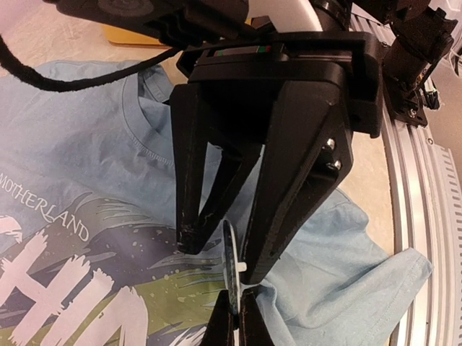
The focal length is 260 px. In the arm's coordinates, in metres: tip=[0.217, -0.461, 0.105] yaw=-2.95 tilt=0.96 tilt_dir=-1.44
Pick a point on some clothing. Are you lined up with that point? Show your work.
Clothing: pixel (94, 263)
Going straight down, the gripper lands at: (223, 300)
Error right in the picture: about -0.106 m
Error up in the picture: about 0.023 m
Picture right, in the arm's axes = (cos(yaw), sin(yaw)) = (cos(-2.95), sin(-2.95)) = (-0.982, -0.190)
Picture up, in the arm's axes = (-sin(yaw), cos(yaw)) = (0.190, -0.982)
Move = error right * picture right + error up * picture up = -0.106 * (-0.982, -0.190) + 0.023 * (0.190, -0.982) = (0.108, -0.002) m
Goal = tip + move = (0.217, -0.461) + (0.108, -0.002) = (0.325, -0.463) m
Length of the move = sqrt(0.108^2 + (-0.002)^2) = 0.108 m
Lined up (within 0.02 m)? 0.108 >= 0.02, so no
